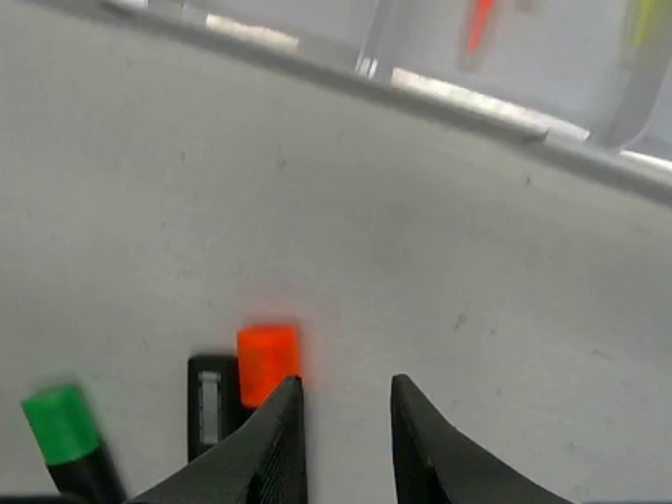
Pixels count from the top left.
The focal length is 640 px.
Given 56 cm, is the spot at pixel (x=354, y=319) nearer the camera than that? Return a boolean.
True
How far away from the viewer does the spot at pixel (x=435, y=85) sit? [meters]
0.257 m
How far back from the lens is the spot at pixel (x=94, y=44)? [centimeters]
27.5 cm
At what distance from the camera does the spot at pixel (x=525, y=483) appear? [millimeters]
84 mm
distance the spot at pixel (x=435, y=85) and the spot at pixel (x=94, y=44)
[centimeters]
14.3 cm
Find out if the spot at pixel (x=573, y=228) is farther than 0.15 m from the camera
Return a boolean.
True
